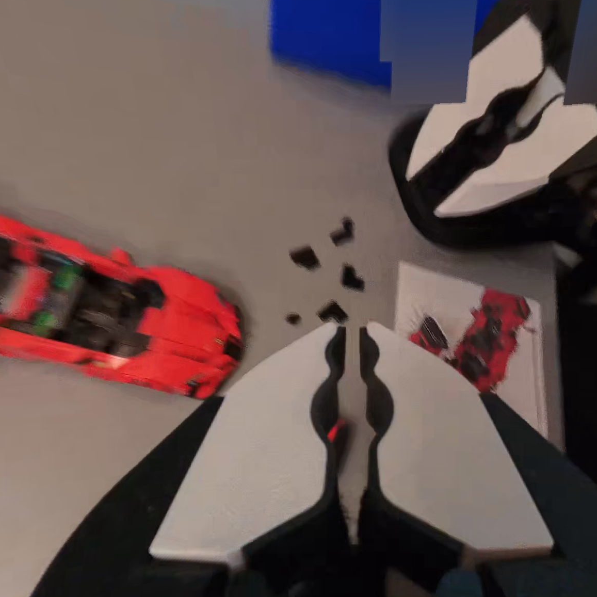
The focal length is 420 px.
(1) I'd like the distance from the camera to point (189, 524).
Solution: Approx. 0.067 meters.
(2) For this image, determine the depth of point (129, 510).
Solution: Approx. 0.071 meters.
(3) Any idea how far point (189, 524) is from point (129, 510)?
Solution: Approx. 0.012 meters.
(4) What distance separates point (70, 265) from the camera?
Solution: Approx. 0.254 meters.
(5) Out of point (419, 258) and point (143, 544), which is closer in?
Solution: Point (143, 544).
